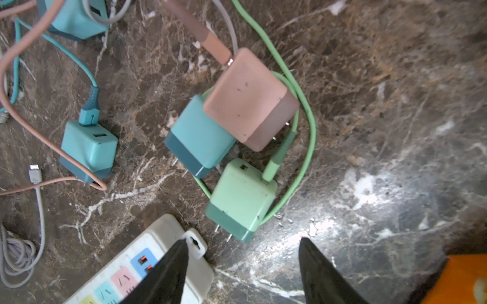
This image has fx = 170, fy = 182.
What tool-frame translation puts the tip on the pink plug at (247,100)?
right: 4 mm / up: 68 mm / forward: 37 mm
How far should the fingers shift up or down, in the wrist frame, to be in line with the green plug at (241,200)?
up: 4 mm
Would the gripper still be short of the green plug at (241,200) after advancing 58 mm in the direction it points? (Y/N)
N
